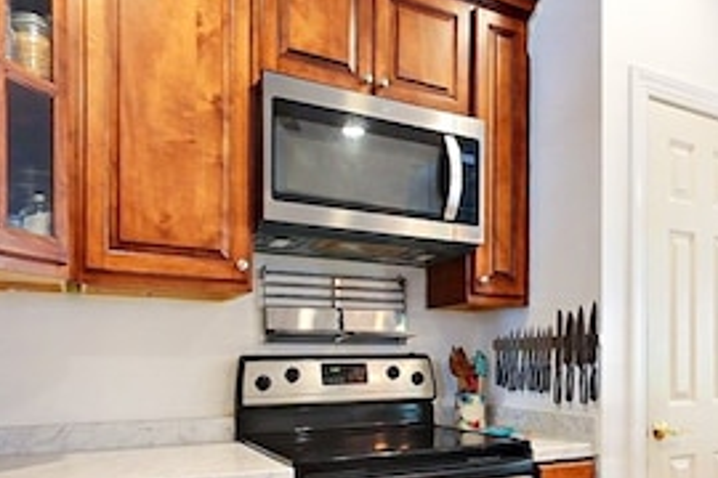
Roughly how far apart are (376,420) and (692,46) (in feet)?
5.66

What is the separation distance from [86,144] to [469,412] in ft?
4.82

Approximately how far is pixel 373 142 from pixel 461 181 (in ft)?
1.05

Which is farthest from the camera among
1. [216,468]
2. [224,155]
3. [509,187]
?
[509,187]

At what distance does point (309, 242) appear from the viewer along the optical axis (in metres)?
2.17

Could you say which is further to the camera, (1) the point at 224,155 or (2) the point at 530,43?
(2) the point at 530,43

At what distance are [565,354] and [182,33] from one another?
1508mm

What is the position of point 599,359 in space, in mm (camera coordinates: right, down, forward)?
(770, 395, 2012)

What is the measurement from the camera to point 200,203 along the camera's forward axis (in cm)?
193

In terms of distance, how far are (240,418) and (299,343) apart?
339 mm

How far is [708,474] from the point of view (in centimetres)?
215

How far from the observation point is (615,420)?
2.01 meters

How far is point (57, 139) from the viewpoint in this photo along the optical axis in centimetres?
167

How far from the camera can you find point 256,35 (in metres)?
2.07

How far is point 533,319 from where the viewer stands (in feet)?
7.64

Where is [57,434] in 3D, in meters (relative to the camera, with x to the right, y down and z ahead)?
(-0.87, 0.58, 1.89)

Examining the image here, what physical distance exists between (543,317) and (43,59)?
165 cm

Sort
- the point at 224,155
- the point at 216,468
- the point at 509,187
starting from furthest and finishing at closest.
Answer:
the point at 509,187, the point at 224,155, the point at 216,468

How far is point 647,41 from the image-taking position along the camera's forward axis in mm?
2324

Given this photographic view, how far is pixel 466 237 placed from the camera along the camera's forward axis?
2.19 m

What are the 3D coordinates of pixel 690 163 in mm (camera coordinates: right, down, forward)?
(1168, -240, 2340)

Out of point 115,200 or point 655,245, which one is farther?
point 655,245

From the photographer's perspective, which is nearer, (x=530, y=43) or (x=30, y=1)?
(x=30, y=1)
